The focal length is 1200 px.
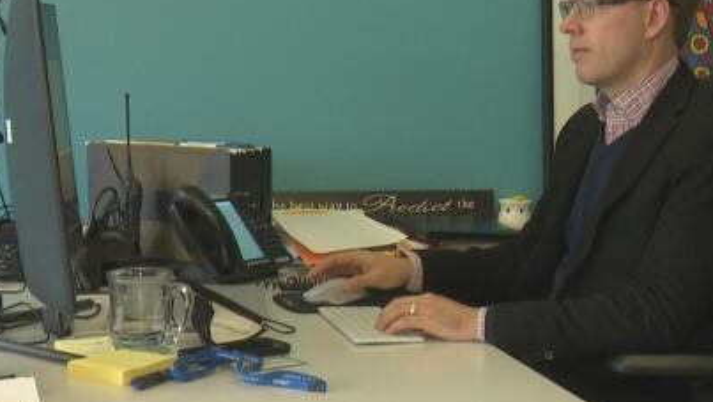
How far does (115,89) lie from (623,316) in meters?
1.46

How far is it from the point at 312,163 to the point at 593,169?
0.88m

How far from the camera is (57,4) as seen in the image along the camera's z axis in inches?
107

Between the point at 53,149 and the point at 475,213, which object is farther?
the point at 475,213

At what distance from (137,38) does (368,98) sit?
1.78 ft

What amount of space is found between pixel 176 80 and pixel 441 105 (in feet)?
2.05

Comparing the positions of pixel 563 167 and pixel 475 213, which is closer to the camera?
pixel 563 167

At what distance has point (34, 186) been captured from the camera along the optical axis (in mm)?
1542

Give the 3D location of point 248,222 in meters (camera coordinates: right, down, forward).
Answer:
(-0.20, 0.04, 2.28)

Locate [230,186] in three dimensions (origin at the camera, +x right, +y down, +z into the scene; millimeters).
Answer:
(-234, -26, 2302)

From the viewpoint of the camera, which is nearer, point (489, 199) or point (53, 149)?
point (53, 149)

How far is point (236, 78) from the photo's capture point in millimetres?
2810

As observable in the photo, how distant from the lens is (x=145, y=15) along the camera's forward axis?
109 inches

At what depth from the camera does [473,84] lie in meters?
2.92

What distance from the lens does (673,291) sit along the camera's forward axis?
1.73 metres

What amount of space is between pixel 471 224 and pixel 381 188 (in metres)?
0.28

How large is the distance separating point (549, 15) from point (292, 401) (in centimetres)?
178

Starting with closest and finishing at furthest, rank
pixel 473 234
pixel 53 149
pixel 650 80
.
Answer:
1. pixel 53 149
2. pixel 650 80
3. pixel 473 234

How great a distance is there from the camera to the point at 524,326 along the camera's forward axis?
1.69m

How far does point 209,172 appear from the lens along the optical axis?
2.34 m

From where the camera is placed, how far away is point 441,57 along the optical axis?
2.90m

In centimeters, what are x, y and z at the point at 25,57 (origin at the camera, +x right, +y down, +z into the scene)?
(-40, -17, 152)

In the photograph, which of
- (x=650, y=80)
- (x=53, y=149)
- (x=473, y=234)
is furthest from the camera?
(x=473, y=234)
